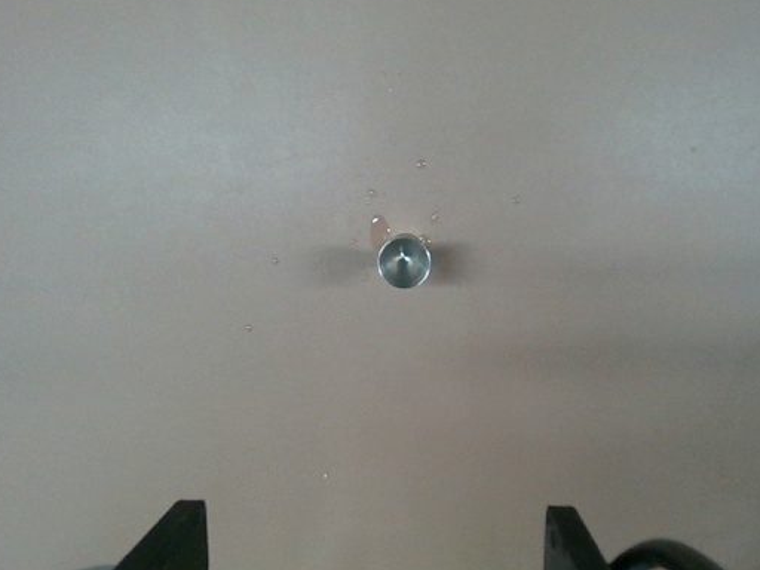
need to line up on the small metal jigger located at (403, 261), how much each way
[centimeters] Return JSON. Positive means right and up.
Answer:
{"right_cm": 0.1, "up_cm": 8.0}
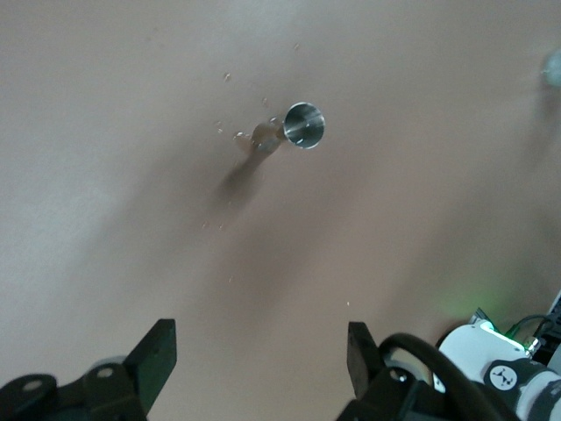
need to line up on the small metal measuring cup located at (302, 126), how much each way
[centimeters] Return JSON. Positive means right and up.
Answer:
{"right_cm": 3.1, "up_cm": 13.8}
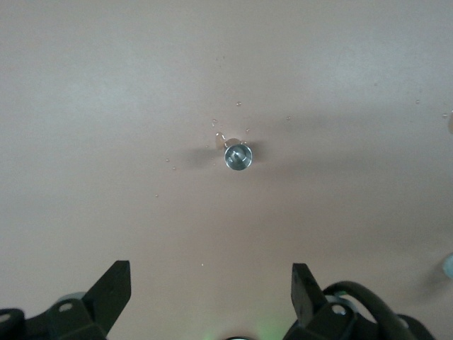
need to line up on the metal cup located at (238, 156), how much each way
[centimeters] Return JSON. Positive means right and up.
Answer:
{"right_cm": 2.6, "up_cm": 6.2}
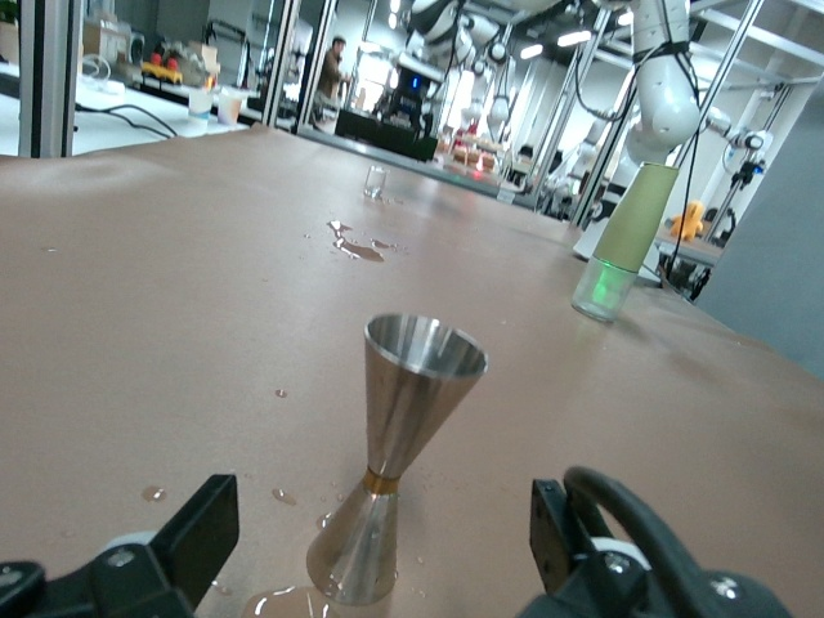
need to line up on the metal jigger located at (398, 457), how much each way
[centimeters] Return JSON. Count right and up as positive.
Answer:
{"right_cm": 0.4, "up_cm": 0.6}
